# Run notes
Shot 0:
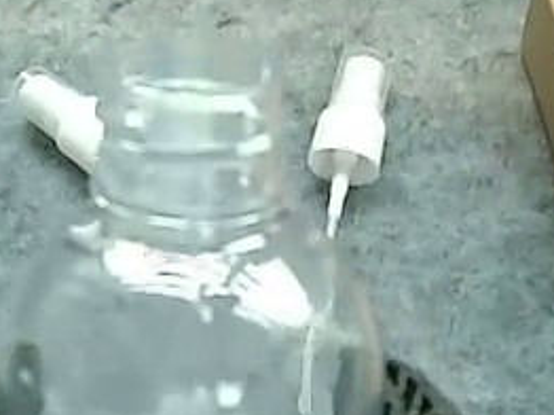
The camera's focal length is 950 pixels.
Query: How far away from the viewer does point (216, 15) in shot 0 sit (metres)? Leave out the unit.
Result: 0.341
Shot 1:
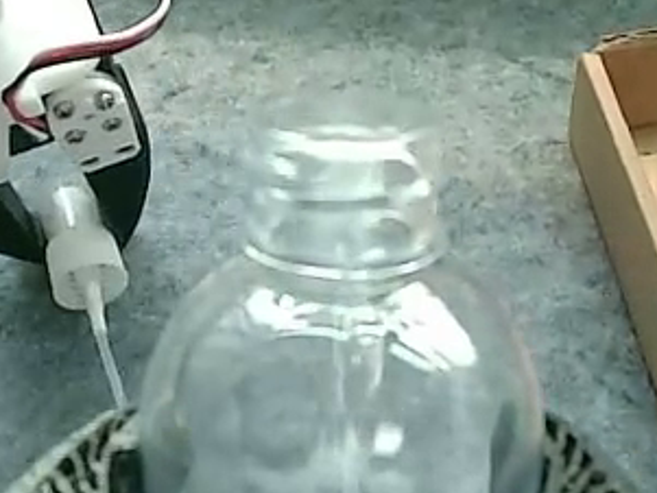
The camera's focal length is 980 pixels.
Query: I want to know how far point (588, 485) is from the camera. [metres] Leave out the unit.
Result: 0.110
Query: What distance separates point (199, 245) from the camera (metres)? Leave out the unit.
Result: 0.320
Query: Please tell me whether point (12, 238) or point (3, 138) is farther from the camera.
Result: point (12, 238)
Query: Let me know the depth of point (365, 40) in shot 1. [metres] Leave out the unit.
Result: 0.366
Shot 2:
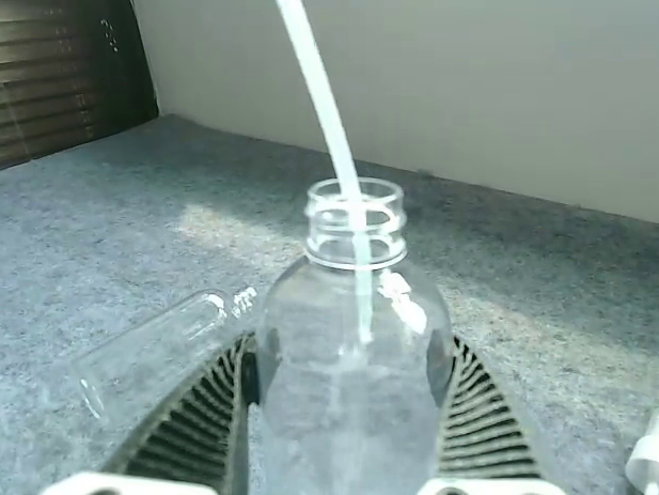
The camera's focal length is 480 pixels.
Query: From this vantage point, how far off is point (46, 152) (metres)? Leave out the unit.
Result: 0.637
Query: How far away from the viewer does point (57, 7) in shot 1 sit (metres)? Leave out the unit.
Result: 0.237
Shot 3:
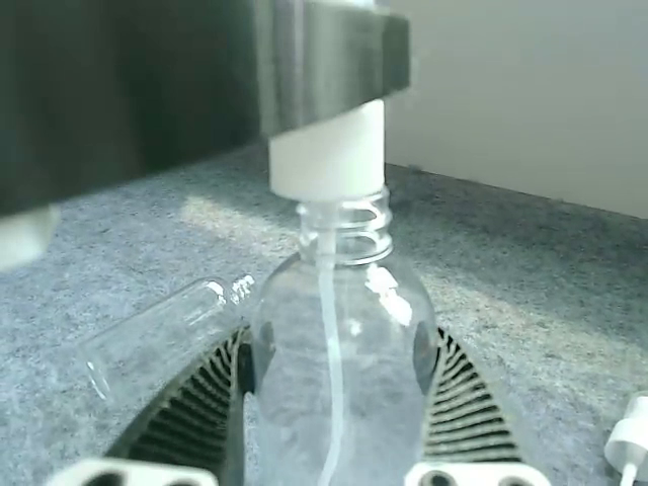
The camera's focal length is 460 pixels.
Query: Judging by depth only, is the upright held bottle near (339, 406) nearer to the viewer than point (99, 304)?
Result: yes
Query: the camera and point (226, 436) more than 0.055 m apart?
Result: yes
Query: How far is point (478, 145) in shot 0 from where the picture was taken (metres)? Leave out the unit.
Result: 0.317
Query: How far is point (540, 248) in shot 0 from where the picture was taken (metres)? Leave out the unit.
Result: 0.302
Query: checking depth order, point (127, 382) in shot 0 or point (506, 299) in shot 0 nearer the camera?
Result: point (127, 382) in shot 0
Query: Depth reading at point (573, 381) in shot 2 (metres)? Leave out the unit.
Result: 0.265
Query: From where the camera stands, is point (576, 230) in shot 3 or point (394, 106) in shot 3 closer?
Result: point (576, 230) in shot 3
